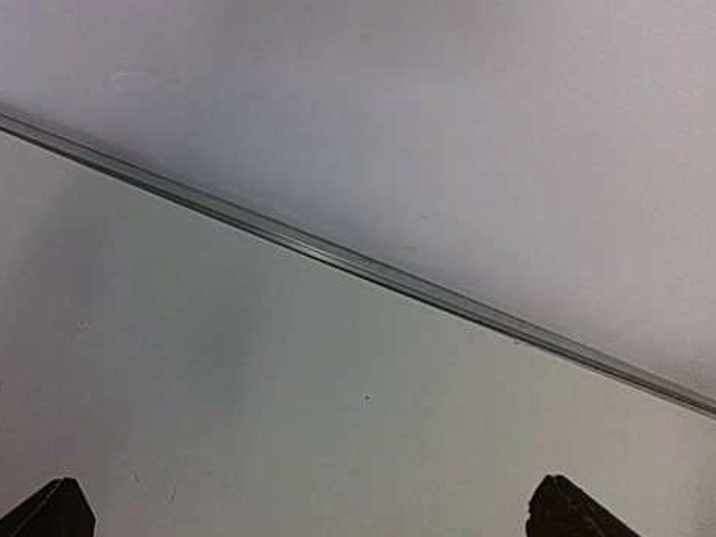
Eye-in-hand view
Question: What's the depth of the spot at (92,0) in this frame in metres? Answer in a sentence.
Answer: Its depth is about 0.241 metres.

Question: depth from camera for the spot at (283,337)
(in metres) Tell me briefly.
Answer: 0.317 metres, roughly.

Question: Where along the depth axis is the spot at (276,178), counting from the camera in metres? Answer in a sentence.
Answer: The spot at (276,178) sits about 0.343 metres away.

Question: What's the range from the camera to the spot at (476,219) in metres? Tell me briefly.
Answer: Maybe 0.349 metres.

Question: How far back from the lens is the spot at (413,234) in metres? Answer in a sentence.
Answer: It's 0.369 metres away.

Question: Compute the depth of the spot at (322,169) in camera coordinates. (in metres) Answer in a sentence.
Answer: I'd estimate 0.330 metres.

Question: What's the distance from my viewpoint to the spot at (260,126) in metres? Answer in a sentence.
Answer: It's 0.308 metres away.

